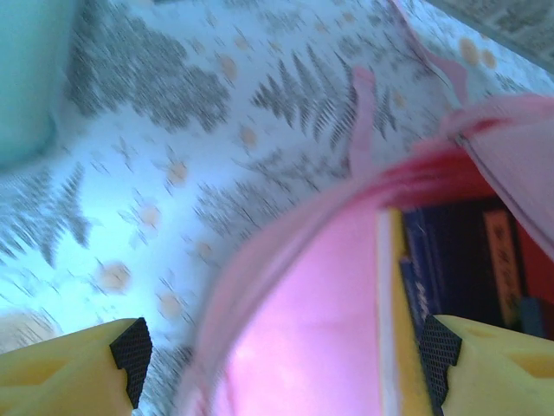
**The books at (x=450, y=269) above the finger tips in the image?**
Yes.

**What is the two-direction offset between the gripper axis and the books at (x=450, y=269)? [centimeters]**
The gripper should go 12.2 centimeters right and 7.4 centimeters down.

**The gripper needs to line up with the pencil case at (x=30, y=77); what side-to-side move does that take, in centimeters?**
That's 12.4 centimeters left.

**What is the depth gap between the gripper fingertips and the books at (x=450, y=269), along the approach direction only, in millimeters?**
Estimated 131 millimeters.

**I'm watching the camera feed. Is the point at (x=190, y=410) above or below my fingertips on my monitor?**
The point at (x=190, y=410) appears below the fingertips in the camera image.

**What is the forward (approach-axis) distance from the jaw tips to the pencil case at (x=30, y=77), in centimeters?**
Looks like 10.5 centimeters.

